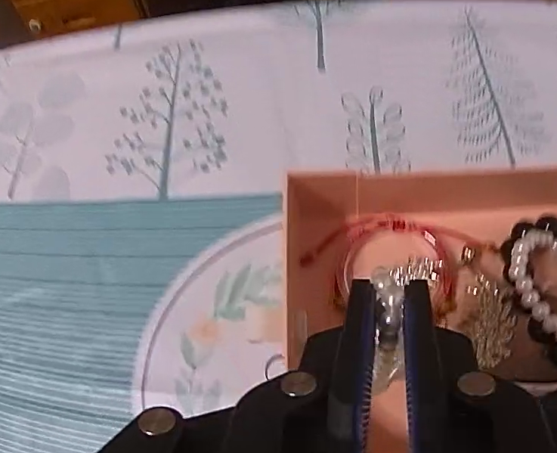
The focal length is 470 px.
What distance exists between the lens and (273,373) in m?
0.23

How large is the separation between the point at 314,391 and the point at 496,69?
0.28 metres

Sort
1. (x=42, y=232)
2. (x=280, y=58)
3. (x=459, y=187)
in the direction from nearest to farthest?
(x=459, y=187), (x=42, y=232), (x=280, y=58)

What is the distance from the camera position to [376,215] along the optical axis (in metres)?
0.24

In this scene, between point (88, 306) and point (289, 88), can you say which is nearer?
point (88, 306)

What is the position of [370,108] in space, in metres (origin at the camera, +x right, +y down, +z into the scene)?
(0.057, -0.074, 0.280)

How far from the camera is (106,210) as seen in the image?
0.28 meters

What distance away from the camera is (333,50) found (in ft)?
1.00

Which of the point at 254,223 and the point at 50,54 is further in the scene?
the point at 50,54

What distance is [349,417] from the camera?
3.04 inches

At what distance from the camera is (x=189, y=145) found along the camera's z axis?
0.29 meters

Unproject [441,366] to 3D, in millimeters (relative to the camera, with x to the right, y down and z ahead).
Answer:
(31, 29, 86)

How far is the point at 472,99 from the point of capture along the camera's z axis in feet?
0.89

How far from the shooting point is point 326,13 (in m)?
0.32

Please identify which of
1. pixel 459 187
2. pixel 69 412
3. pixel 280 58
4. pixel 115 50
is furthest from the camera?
pixel 115 50

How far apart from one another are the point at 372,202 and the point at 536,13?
0.22 metres

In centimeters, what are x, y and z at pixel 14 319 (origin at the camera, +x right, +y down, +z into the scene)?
(-17.5, 6.4, 26.4)

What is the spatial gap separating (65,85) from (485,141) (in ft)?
1.03

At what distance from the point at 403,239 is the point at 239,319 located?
9.7cm

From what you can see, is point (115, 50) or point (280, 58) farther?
point (115, 50)

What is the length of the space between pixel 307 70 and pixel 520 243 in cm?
18.0

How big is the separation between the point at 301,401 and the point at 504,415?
3.5cm

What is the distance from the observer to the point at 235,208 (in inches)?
10.57
